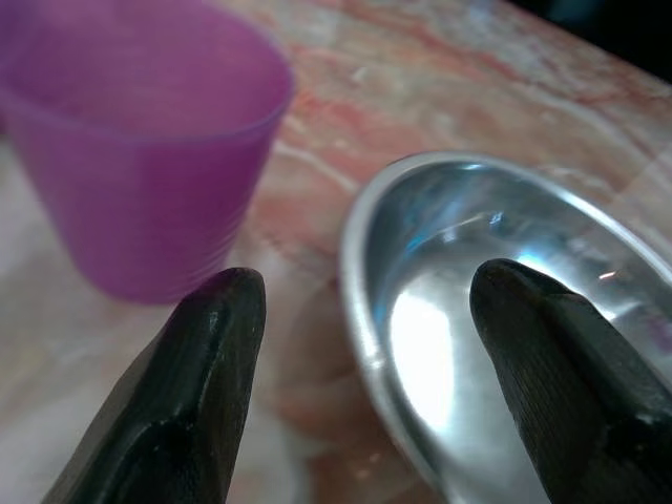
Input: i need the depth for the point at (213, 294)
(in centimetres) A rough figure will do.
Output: 8
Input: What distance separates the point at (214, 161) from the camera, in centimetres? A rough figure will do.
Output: 9
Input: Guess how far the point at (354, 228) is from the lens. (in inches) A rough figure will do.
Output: 6
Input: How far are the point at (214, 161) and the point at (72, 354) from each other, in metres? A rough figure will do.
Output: 0.08
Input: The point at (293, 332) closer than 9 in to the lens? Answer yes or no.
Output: yes
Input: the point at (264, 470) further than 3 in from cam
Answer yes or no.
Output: yes
